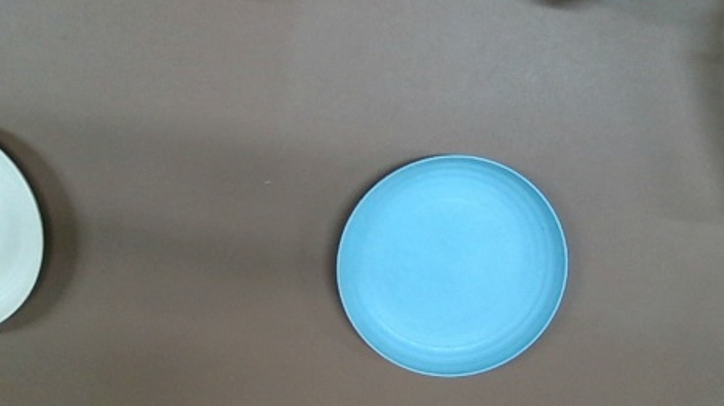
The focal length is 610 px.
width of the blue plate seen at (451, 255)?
20.3 centimetres
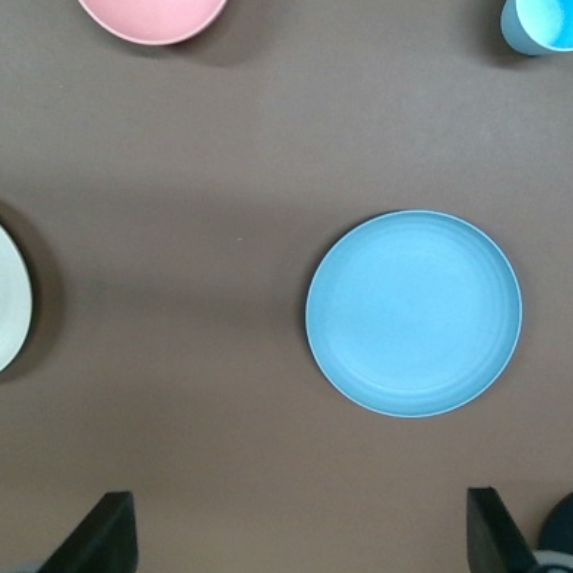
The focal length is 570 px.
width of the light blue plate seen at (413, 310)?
20.4 centimetres
